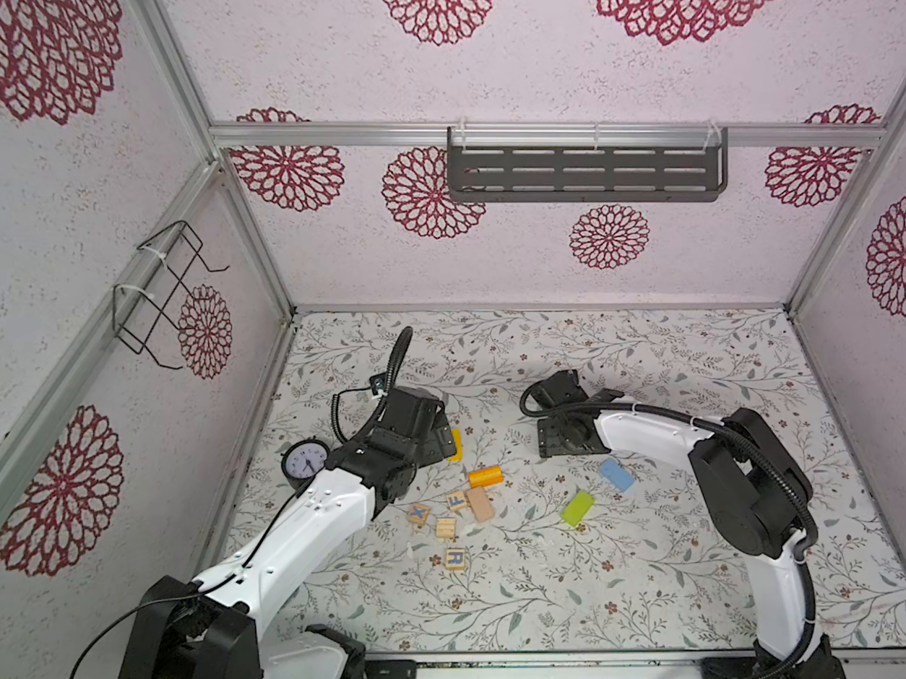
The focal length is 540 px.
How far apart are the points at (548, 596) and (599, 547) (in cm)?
11.6
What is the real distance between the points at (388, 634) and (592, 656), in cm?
30.5
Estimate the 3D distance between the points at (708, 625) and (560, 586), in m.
0.228
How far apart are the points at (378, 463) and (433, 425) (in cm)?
11.2
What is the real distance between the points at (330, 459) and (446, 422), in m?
0.235
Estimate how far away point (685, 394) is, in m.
1.092
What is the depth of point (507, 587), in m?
0.847
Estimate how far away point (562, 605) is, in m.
0.830
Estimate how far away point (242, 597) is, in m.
0.434
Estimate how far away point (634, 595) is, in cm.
84.2
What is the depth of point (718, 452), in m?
0.547
